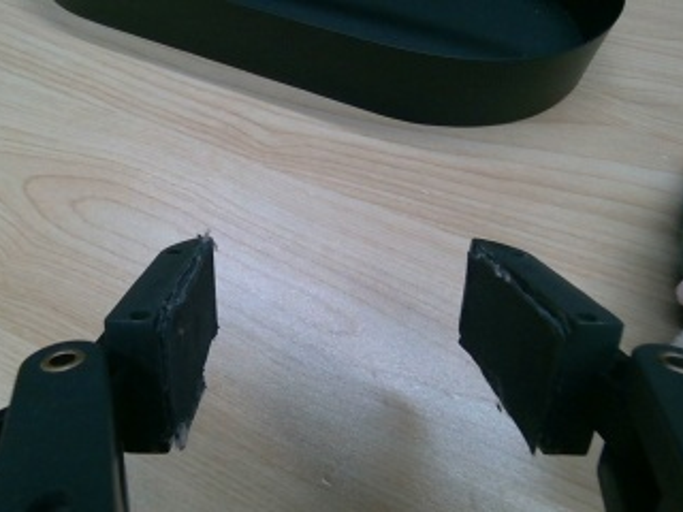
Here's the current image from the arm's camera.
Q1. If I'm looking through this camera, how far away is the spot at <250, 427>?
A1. 4.5 inches

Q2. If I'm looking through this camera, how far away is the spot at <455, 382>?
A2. 5.1 inches

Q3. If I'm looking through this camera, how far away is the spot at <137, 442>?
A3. 2.8 inches

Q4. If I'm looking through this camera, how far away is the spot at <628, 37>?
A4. 9.6 inches

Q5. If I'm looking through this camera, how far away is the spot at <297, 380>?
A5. 4.9 inches

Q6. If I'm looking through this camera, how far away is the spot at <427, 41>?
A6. 8.7 inches

